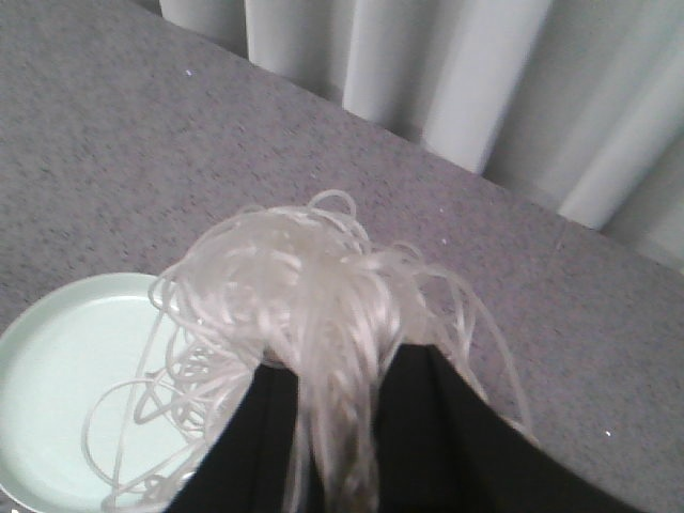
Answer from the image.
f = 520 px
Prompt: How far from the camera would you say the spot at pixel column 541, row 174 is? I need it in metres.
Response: 0.569 metres

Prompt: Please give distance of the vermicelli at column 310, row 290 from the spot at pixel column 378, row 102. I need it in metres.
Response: 0.514 metres

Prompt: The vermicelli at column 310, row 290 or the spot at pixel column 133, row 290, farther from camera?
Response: the spot at pixel column 133, row 290

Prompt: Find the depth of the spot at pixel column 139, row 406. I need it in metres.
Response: 0.406 metres

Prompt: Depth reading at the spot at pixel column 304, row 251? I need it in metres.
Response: 0.133 metres

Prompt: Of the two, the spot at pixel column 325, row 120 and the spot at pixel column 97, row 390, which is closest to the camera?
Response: the spot at pixel column 97, row 390

